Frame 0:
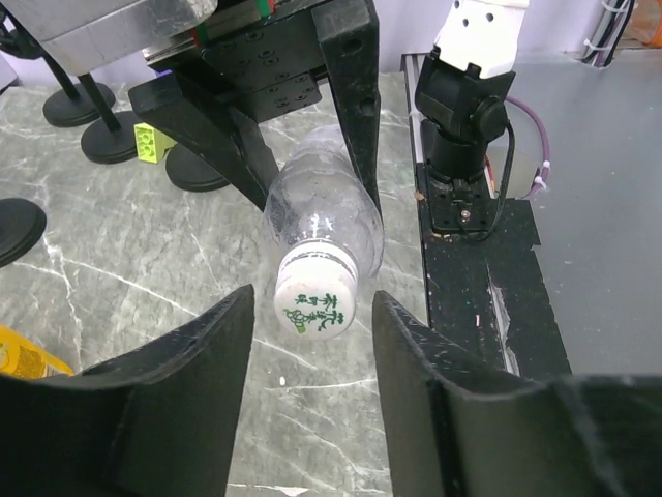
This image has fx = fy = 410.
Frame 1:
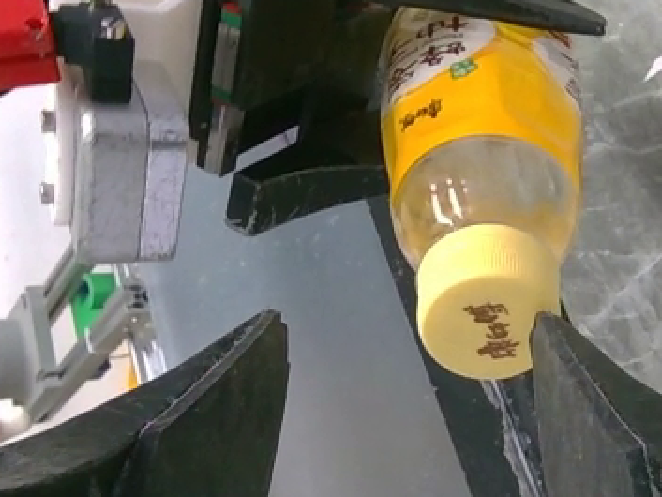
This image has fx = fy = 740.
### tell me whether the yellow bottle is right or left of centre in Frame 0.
Left

